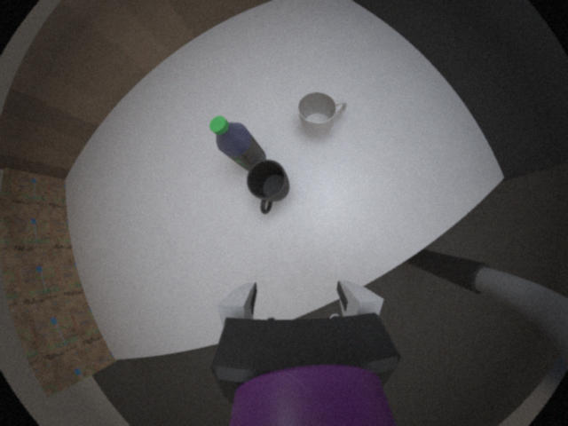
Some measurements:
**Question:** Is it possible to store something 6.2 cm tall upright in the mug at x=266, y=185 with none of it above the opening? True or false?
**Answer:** true

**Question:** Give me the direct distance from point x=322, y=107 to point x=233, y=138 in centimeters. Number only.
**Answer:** 24.7

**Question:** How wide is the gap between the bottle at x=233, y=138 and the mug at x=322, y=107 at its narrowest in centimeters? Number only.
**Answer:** 10.8

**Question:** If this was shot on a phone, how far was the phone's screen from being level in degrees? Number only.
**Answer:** 10

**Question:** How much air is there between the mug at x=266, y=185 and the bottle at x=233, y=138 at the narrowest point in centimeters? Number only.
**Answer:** 2.1

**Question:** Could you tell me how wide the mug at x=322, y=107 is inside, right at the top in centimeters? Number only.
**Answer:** 8.0

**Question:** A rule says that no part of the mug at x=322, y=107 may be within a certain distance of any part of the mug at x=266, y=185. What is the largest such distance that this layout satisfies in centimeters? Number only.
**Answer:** 10.9

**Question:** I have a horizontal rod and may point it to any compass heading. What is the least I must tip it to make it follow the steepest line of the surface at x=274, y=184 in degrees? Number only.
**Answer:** 0

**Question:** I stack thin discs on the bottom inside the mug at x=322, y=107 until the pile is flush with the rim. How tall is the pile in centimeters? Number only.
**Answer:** 8.2

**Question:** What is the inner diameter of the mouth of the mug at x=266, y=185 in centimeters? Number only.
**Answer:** 7.2

